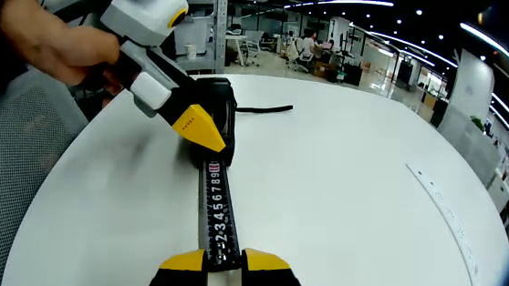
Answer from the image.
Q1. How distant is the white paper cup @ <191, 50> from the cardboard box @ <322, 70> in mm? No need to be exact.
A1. about 4131 mm

